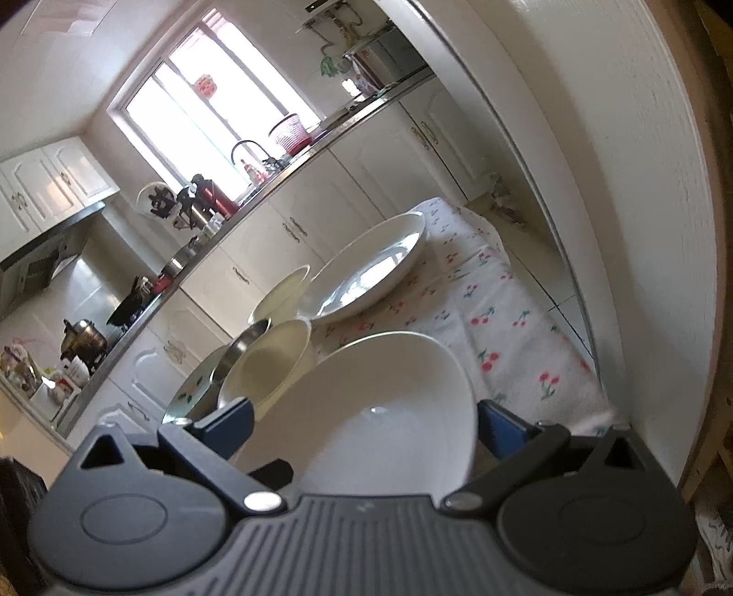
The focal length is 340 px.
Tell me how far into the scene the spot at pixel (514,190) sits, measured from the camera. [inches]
39.8

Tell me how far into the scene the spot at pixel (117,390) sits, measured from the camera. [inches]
42.6

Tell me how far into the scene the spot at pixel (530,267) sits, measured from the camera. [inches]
39.5

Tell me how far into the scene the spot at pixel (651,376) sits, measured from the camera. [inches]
11.9

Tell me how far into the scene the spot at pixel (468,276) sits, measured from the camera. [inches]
9.6

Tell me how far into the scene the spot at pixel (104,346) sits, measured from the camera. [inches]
49.3

